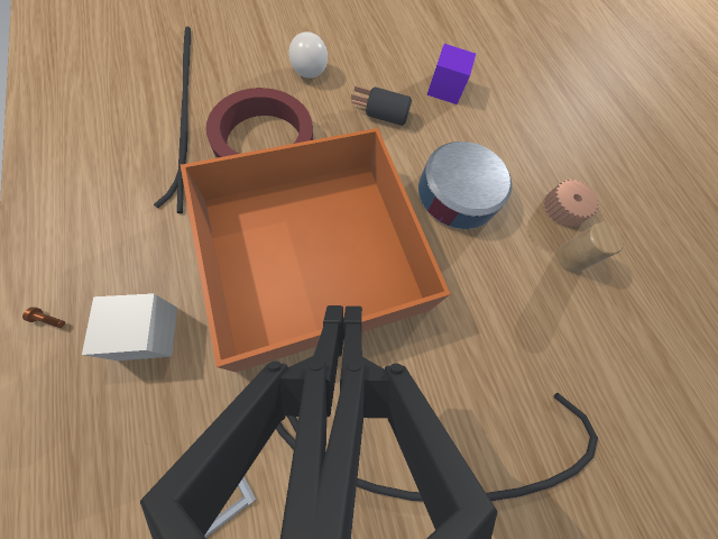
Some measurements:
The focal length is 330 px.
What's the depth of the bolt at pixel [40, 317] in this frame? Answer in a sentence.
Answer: Relative to the camera, the bolt at pixel [40, 317] sits at a depth of 9.9 inches.
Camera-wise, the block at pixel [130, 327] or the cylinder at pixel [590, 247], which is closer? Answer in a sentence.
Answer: In the depth comparison of the block at pixel [130, 327] and the cylinder at pixel [590, 247], the closer one is the block.
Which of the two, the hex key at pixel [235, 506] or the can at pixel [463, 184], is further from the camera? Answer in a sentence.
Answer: Ranking the hex key at pixel [235, 506] and the can at pixel [463, 184] by depth, the farther comes out as the can.
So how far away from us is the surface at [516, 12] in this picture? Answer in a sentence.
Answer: The z-distance from the camera to the surface at [516, 12] is 18.3 inches.
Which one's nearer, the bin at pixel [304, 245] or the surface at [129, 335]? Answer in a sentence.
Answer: Out of the bin at pixel [304, 245] and the surface at [129, 335], closest to the camera is the surface at [129, 335].
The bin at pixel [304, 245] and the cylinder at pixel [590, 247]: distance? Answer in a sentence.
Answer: The cylinder at pixel [590, 247] lies at a distance from the bin at pixel [304, 245] of about 10.0 inches.
